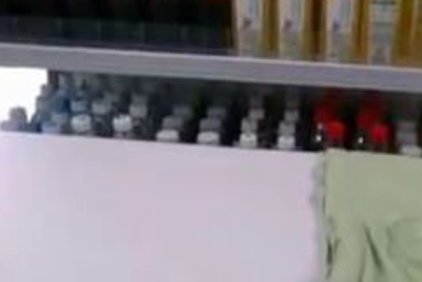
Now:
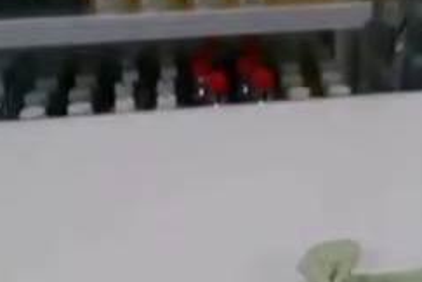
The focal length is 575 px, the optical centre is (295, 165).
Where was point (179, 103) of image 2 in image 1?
[297, 145]
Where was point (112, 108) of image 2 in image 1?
[236, 141]
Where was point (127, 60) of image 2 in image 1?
[256, 99]
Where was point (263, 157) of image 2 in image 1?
[369, 201]
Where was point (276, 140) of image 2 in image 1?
[383, 188]
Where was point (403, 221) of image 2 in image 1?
out of view
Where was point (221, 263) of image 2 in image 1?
out of view
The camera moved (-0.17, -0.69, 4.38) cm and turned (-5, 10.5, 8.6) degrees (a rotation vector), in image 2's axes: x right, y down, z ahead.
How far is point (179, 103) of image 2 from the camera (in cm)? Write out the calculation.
Match in image 1: (297, 145)
Lens distortion: small
Corrected for the turn = (297, 145) rotated by (5, -10.5, -8.6) degrees = (184, 102)
Shift in x = 184 - 179 = 5 px, too small to triangulate
Estimated depth: about 95.0 cm
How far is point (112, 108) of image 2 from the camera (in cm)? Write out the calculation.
Match in image 1: (236, 141)
Lens distortion: small
Corrected for the turn = (236, 141) rotated by (5, -10.5, -8.6) degrees = (119, 106)
Shift in x = 119 - 112 = 7 px, too small to triangulate
Estimated depth: about 96.4 cm
